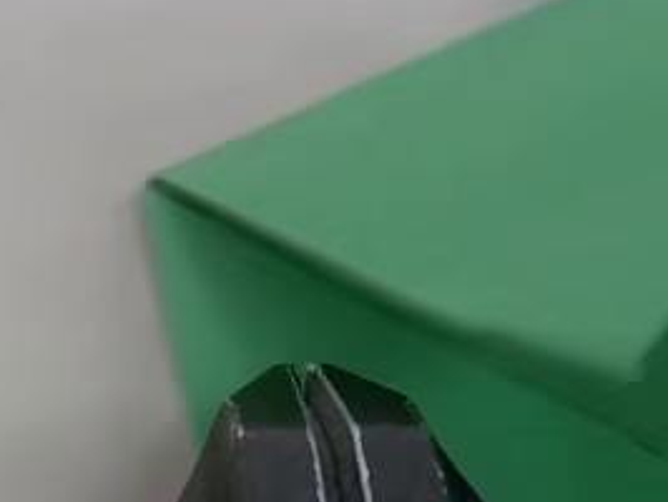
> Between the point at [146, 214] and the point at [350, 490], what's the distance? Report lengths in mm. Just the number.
73
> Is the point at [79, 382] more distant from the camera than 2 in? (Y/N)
Y
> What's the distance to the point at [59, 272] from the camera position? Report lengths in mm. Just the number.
124
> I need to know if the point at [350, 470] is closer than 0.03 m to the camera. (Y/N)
N
